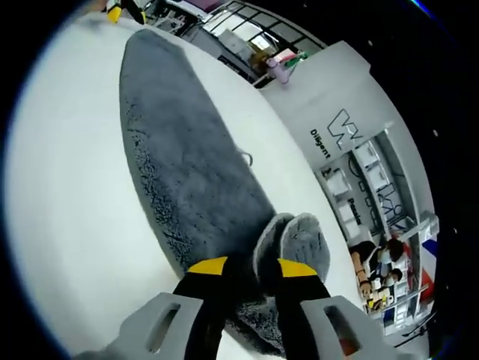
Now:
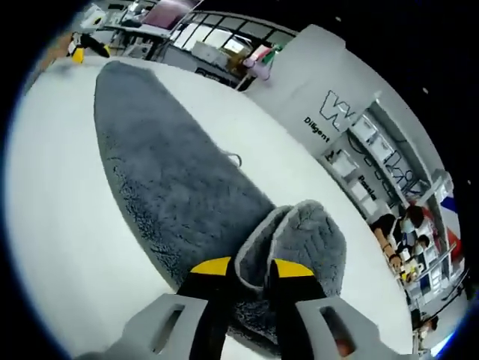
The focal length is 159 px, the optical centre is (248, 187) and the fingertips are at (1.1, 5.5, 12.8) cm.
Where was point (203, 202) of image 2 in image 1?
[216, 195]
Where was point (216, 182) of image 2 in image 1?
[230, 178]
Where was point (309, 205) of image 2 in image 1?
[307, 218]
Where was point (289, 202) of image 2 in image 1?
[289, 211]
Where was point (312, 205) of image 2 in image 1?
[310, 218]
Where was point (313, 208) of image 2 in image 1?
[311, 222]
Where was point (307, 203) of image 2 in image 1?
[306, 216]
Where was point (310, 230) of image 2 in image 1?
[304, 241]
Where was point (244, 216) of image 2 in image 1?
[250, 216]
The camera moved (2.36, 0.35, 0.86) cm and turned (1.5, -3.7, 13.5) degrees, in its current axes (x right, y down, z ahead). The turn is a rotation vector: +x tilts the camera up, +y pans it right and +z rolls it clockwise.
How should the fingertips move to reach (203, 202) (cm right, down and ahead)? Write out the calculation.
In image 1: (216, 195)
Lens distortion: too large to triangulate
Estimated depth ≈ 15.0 cm
Right of the camera ≈ -4.4 cm
Down from the camera ≈ 1.4 cm
Offset = (right, down, depth) − fingertips = (-4.4, 1.4, 15.0) − (1.1, 5.5, 12.8) = (-5.5, -4.1, 2.2) cm
Between the fingers? no
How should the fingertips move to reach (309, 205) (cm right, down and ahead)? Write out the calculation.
In image 1: (307, 218)
Lens distortion: small
Corrected for the turn = (307, 218) rotated by (-1.5, 3.7, -13.5) degrees = (326, 207)
Shift in x = 326 − 309 = 17 px
Pixels from centre = 326 − 248 = 78 px
Depth = (focal length × move right − pixels from centre × move ahead) ÷ shift = (159 × 2.36 − 78 × 0.86) ÷ 17 = (375.24 − 67.08) ÷ 17 = 308.16 ÷ 17 = 18.1 cm
Right of the camera ≈ 7.4 cm
Down from the camera ≈ 2.2 cm
Offset = (right, down, depth) − fingertips = (7.4, 2.2, 18.1) − (1.1, 5.5, 12.8) = (6.3, -3.3, 5.3) cm
Between the fingers? no
